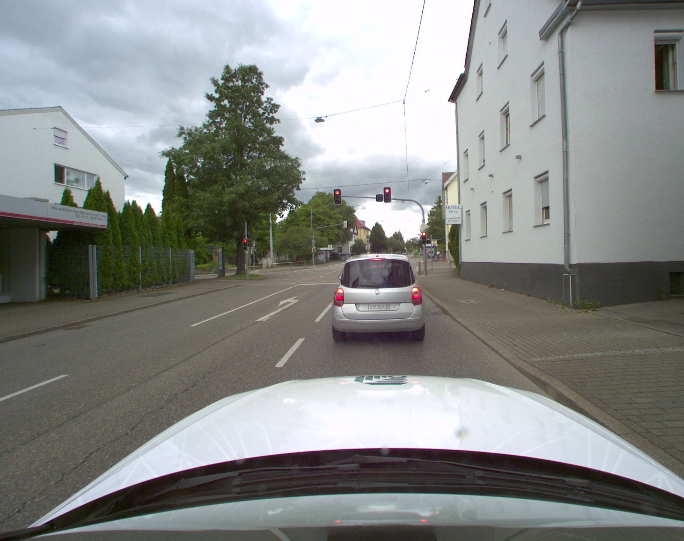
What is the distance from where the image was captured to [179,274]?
19911 mm

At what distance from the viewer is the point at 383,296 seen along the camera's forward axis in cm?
541

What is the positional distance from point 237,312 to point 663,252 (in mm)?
11069

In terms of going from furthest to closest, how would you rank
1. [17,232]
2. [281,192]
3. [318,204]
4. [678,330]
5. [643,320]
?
[318,204] → [281,192] → [17,232] → [643,320] → [678,330]

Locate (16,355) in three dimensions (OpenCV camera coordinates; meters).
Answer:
(-5.82, 1.49, 6.56)

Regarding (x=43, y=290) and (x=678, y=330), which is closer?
(x=678, y=330)

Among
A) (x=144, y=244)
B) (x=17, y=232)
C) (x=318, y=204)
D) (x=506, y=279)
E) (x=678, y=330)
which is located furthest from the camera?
(x=318, y=204)

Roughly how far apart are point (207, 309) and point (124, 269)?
22.5 ft

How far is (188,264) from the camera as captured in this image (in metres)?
21.0

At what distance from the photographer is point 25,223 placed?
11845 mm

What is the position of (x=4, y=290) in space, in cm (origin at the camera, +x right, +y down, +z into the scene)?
(-1299, 73, 1405)

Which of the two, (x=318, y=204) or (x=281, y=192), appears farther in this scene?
(x=318, y=204)

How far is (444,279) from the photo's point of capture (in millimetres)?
16764

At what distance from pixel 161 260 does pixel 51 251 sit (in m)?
4.31

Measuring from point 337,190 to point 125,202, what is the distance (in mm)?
11693

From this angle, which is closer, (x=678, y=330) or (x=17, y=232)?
(x=678, y=330)

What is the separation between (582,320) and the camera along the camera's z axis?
19.2 feet

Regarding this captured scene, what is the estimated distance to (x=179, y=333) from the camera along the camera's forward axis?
7314 mm

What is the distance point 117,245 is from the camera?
14.9m

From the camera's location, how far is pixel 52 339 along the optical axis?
783 cm

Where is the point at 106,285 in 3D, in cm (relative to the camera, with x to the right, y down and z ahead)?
(-957, 58, 1435)

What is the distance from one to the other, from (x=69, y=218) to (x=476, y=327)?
13815 millimetres

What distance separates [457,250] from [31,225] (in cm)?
1774
